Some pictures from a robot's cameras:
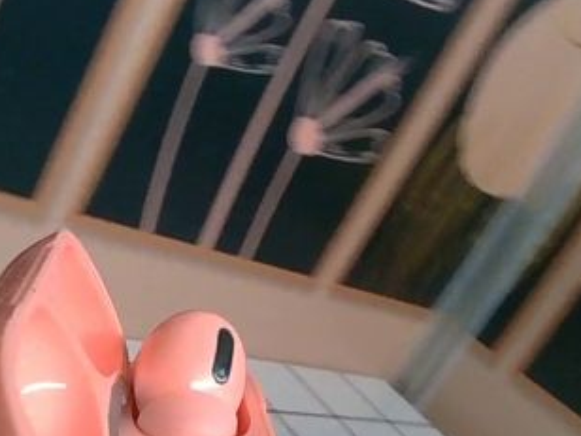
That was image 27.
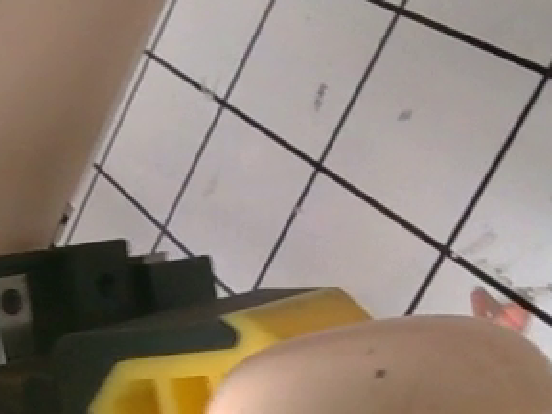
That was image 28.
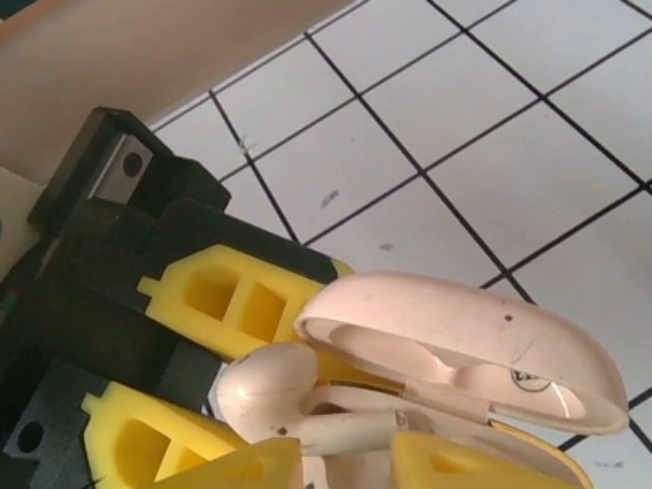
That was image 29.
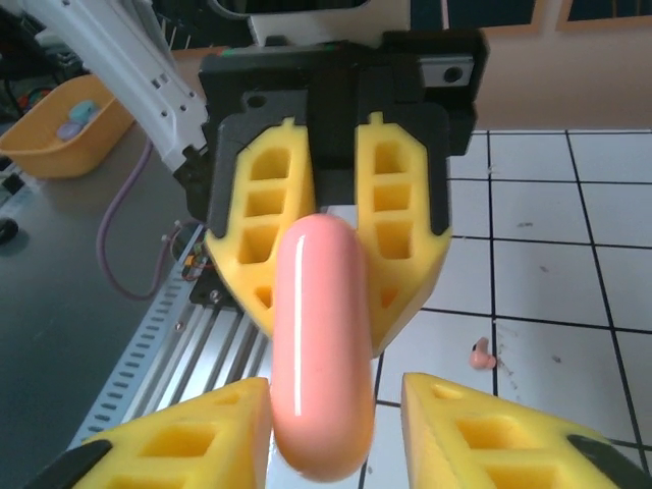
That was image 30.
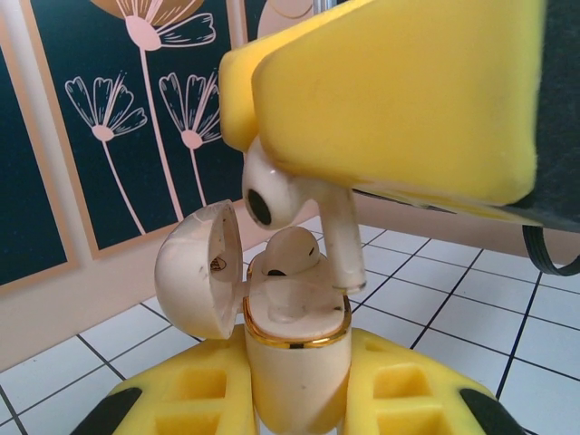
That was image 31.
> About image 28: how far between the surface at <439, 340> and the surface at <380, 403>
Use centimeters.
about 1.3 cm
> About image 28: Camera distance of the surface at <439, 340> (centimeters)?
about 11.2 cm
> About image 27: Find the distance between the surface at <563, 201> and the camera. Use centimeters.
about 99.2 cm
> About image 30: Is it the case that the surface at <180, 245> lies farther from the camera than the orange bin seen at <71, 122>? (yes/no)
no
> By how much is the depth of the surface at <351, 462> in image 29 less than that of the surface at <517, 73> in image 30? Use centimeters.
47.5 cm
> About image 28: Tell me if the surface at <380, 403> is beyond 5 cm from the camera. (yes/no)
yes
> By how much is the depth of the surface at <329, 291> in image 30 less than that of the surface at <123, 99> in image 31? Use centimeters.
43.5 cm
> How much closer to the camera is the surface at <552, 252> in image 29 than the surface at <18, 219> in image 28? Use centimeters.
29.4 cm
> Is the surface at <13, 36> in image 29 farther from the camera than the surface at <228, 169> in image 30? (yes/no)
yes
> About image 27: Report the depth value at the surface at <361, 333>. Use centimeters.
about 94.2 cm
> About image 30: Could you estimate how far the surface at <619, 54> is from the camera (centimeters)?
about 52.9 cm
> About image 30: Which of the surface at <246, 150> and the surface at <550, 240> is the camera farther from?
the surface at <550, 240>
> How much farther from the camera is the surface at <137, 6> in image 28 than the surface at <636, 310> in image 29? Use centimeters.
30.3 cm
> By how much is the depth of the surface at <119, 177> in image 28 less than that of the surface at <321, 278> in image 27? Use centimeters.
26.1 cm
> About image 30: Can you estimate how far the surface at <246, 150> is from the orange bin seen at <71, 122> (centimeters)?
about 82.1 cm
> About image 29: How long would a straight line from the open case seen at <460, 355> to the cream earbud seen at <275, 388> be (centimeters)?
about 2.9 cm
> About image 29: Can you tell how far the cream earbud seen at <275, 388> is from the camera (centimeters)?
about 10.1 cm
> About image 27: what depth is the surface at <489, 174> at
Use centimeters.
about 93.8 cm
